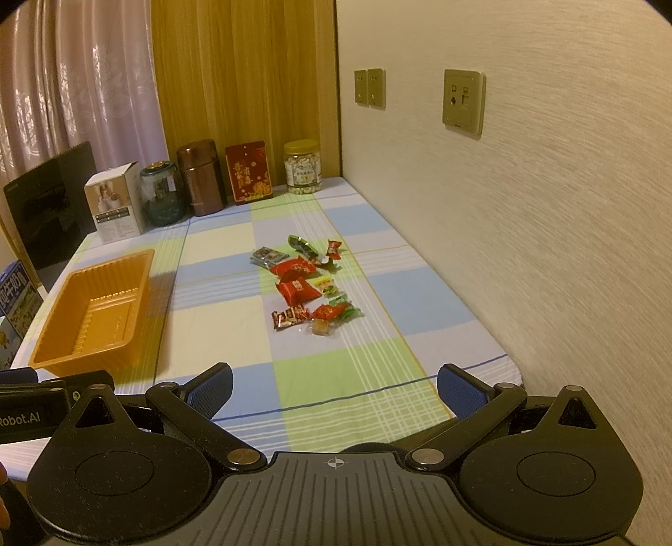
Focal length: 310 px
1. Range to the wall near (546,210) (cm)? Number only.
26.7
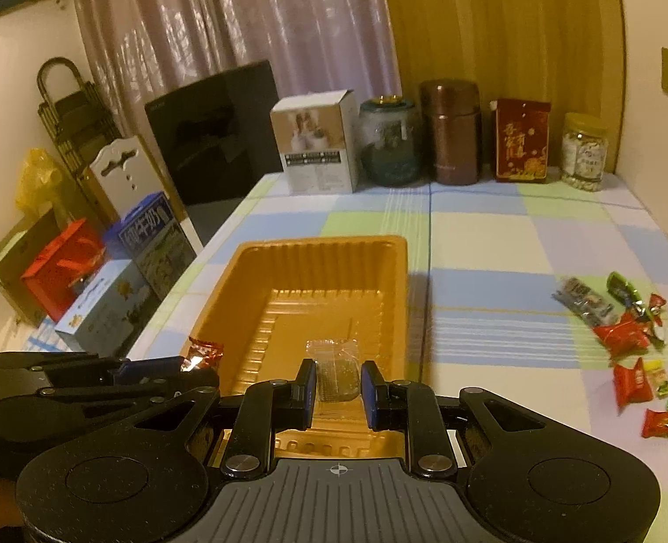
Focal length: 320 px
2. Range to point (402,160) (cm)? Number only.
57.3
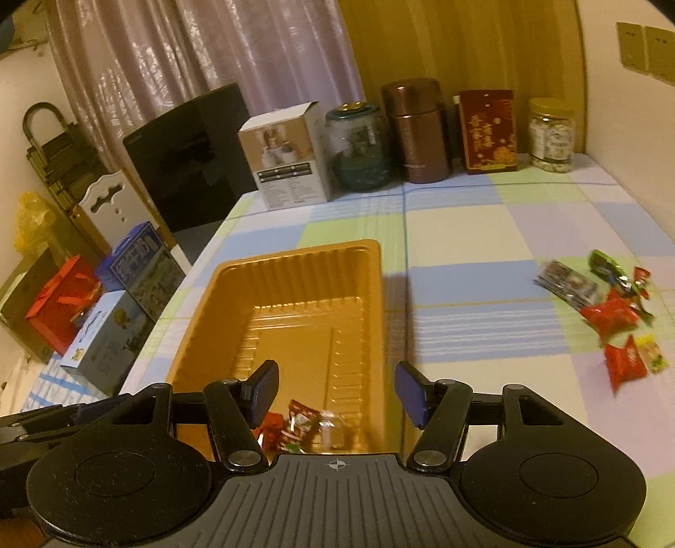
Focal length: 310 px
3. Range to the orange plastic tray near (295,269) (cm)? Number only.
38.6
